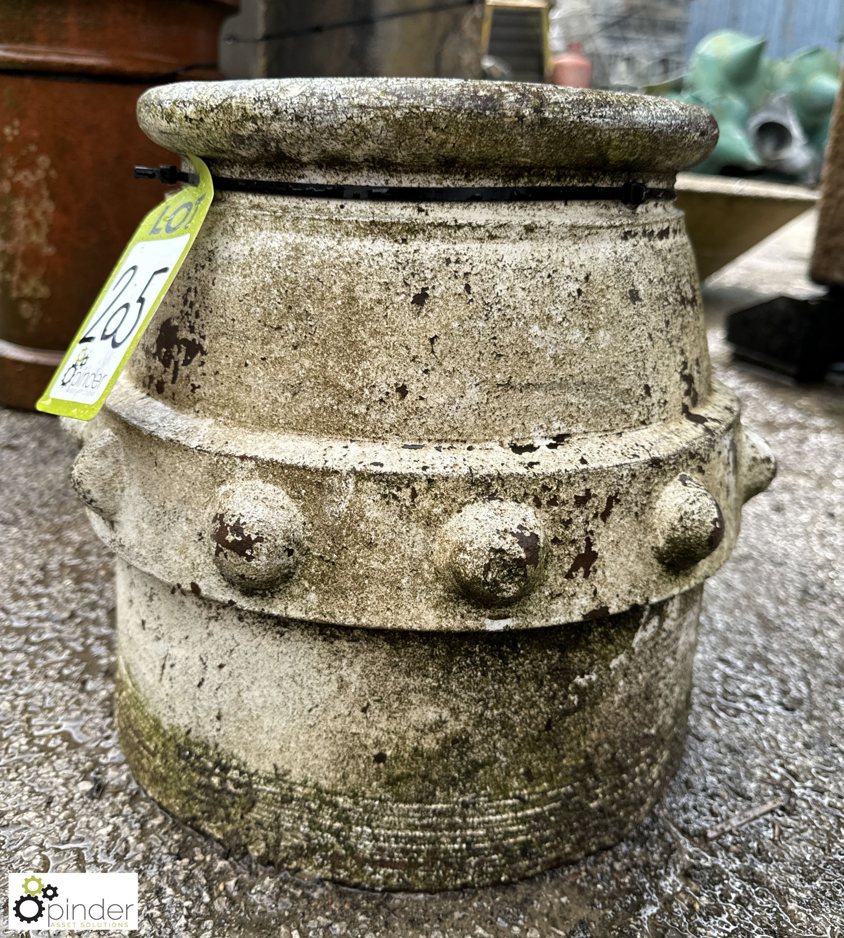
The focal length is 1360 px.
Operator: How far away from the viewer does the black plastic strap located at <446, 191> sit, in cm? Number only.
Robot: 57.0
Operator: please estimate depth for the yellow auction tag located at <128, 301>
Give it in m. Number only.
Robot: 0.615
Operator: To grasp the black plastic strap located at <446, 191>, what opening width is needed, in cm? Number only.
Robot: 0.5
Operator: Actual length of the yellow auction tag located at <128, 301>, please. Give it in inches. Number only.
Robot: 5.1
